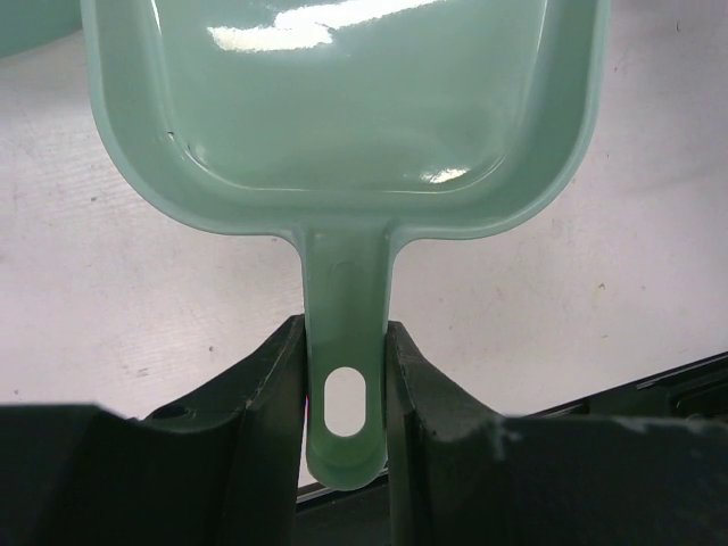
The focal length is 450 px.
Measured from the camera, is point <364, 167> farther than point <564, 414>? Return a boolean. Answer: false
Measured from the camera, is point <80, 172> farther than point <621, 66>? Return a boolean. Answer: false
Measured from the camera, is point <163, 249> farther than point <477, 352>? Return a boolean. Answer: false
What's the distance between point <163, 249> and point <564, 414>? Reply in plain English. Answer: approx 385 mm
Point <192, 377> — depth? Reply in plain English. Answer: The depth is 344 mm.
